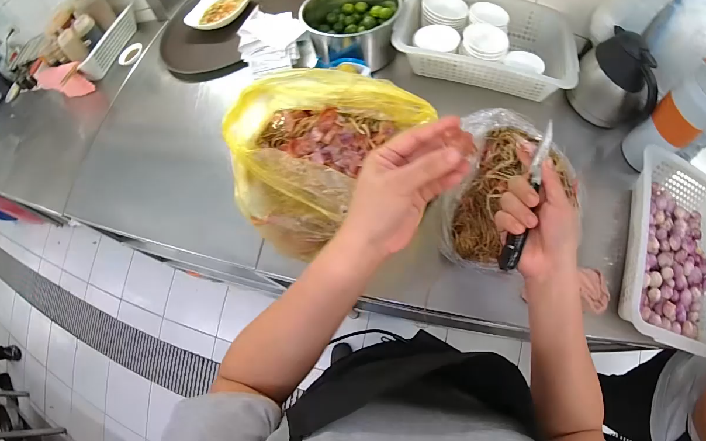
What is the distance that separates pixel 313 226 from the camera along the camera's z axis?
1.240ft

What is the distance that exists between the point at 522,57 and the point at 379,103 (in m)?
0.345

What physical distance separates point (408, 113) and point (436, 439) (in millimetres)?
320

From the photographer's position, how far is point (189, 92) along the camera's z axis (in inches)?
27.40

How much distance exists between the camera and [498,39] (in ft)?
1.674

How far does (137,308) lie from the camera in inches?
57.09

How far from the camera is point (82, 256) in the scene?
159.7 cm

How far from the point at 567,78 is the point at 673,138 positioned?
207 millimetres

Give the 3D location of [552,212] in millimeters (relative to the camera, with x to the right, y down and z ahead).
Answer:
(182, -10, 295)

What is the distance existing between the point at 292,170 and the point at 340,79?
0.377ft

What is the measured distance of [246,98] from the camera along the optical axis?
1.316 feet

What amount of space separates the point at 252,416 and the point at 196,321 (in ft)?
4.375

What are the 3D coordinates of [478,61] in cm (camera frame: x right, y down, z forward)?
(19.8, -26.7, 52.6)

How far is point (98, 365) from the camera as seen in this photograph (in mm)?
1402

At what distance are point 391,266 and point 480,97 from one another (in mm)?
350

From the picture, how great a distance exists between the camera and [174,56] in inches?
29.36

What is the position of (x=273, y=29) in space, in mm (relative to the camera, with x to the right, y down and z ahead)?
(-156, -351, 586)

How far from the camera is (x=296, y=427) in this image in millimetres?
223
